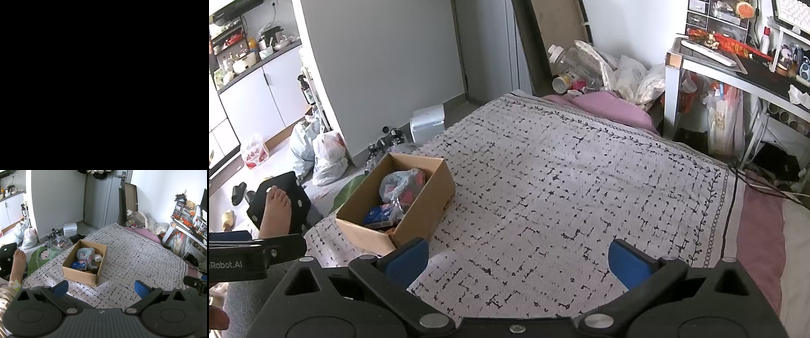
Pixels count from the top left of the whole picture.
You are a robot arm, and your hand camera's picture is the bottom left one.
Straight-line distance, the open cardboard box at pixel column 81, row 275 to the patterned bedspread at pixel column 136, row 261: 0.348 m.
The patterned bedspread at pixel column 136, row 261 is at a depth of 0.578 m.
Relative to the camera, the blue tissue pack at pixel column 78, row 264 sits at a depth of 0.450 m.
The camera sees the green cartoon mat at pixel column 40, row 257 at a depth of 1.082 m.
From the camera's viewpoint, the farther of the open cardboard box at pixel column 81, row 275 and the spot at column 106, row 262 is the spot at column 106, row 262.
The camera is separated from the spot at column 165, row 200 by 0.887 m.
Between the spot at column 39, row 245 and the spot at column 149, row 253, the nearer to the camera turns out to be the spot at column 149, row 253.
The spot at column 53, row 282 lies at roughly 0.409 m from the camera.
